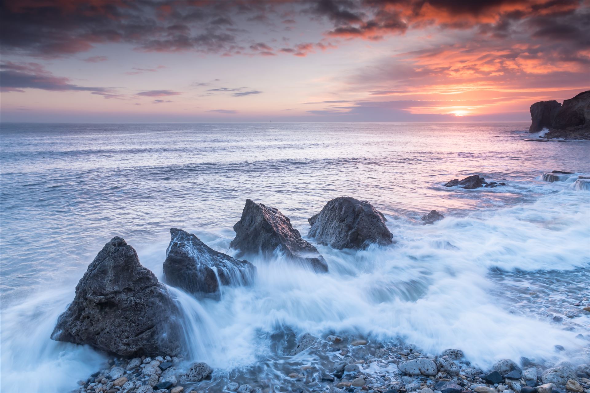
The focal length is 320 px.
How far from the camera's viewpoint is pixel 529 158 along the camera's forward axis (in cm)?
3475

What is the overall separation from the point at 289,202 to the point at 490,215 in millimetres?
9537

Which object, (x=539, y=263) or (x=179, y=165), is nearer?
(x=539, y=263)

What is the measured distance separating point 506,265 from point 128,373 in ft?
31.4

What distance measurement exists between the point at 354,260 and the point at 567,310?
493 cm

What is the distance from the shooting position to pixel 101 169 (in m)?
28.4

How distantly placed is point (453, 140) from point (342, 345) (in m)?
78.2

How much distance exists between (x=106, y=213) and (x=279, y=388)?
1390 cm

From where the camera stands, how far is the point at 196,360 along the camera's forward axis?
557cm

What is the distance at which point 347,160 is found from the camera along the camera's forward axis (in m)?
36.2

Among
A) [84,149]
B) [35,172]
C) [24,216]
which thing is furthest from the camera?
[84,149]

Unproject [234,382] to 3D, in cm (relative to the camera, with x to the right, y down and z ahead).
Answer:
(-95, 293, 499)

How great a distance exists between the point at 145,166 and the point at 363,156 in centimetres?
2533

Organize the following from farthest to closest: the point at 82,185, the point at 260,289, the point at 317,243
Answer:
the point at 82,185, the point at 317,243, the point at 260,289

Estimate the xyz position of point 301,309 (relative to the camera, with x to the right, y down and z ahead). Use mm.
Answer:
(156, 2561, 7172)

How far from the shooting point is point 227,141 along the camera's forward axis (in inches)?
2675

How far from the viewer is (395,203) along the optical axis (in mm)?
16812

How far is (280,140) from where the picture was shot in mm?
73562

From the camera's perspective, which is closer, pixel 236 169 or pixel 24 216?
pixel 24 216

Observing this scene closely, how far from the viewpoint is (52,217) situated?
1447cm

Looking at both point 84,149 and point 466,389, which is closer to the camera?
point 466,389

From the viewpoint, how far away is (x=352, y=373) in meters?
5.07

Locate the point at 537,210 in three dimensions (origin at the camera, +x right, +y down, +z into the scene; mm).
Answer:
(11211, 645, 14633)
